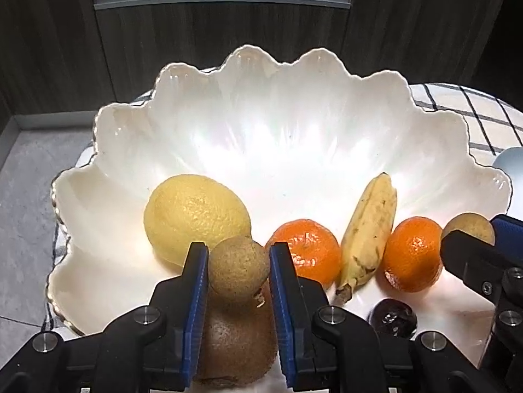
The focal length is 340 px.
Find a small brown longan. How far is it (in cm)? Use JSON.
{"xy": [238, 270], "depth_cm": 10.9}
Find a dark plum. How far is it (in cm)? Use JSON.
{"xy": [393, 318], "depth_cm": 16.4}
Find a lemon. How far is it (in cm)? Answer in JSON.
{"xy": [196, 222], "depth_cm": 17.3}
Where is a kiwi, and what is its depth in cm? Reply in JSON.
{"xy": [237, 348], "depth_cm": 13.4}
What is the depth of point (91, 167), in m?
0.190
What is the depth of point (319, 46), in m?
0.775
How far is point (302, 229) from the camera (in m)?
0.187
